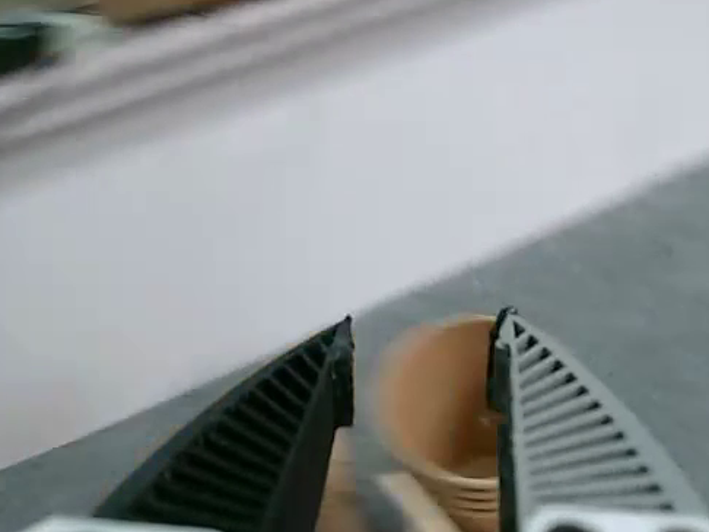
real distance the spot at (x=635, y=136) to the spot at (x=91, y=130) - 456 mm.
the spot at (x=91, y=130)/the spot at (x=15, y=477) farther from lens - The spot at (x=15, y=477).
the spot at (x=635, y=136) minus the spot at (x=375, y=88) depth - 113 mm.
the spot at (x=336, y=143) behind the spot at (x=311, y=400) (depth) - 374 mm.
the spot at (x=375, y=88)–the spot at (x=15, y=477) distance - 393 mm.
distance from camera to the spot at (x=390, y=506) - 412 mm.
the spot at (x=390, y=506) distance from the spot at (x=336, y=143) - 252 mm.
